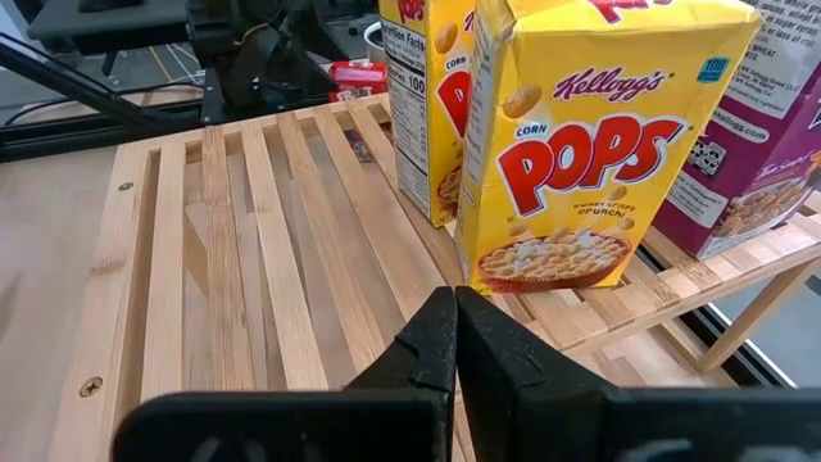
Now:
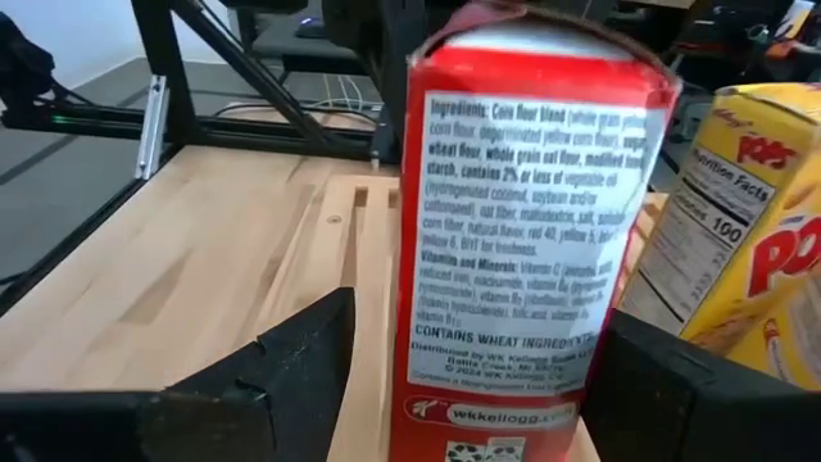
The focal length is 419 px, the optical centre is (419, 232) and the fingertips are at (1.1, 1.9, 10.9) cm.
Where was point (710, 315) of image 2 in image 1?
[439, 162]
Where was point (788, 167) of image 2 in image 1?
[424, 16]
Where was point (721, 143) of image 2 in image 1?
[390, 10]
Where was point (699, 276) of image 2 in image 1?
[420, 131]
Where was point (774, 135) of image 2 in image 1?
out of view
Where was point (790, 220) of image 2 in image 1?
[455, 62]
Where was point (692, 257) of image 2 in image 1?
[411, 117]
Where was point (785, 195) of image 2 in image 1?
[432, 40]
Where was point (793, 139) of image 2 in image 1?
out of view
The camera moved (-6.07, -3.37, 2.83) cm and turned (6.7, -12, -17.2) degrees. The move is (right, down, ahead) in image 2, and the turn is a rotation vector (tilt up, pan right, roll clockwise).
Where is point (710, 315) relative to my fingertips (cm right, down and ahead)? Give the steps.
Match in image 1: (439, 162)
Lens distortion: small
Without the rotation = (439, 162) rotated by (-6.7, 12, 17.2) degrees = (540, 232)
Parallax in x = 540 - 710 = -170 px
Pixels from centre = 540 - 419 = 121 px
Depth = (focal length · move right - pixels from centre · move ahead) / parallax = (419 · (-6.07) - 121 · 2.83) / (-170) = (-2543.33 - 342.43) / (-170) = -2885.76 / (-170) = 17.0 cm
Right of the camera ≈ 12.0 cm
Down from the camera ≈ 3.4 cm
Offset = (right, down, depth) - fingertips = (12.0, 3.4, 17.0) - (1.1, 1.9, 10.9) = (10.9, 1.5, 6.1) cm
Between the fingers? no
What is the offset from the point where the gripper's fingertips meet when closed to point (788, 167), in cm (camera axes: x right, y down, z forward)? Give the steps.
Match in image 1: (424, 16)
Lens distortion: small
Without the rotation = (424, 16) rotated by (-6.7, 12, 17.2) degrees = (566, 91)
Parallax in x = 566 - 788 = -222 px
Pixels from centre = 566 - 419 = 147 px
Depth = (focal length · move right - pixels from centre · move ahead) / parallax = (419 · (-6.07) - 147 · 2.83) / (-222) = (-2543.33 - 416.01) / (-222) = -2959.34 / (-222) = 13.3 cm
Right of the camera ≈ 11.9 cm
Down from the camera ≈ -2.1 cm
Offset = (right, down, depth) - fingertips = (11.9, -2.1, 13.3) - (1.1, 1.9, 10.9) = (10.8, -4.0, 2.4) cm
Between the fingers? no
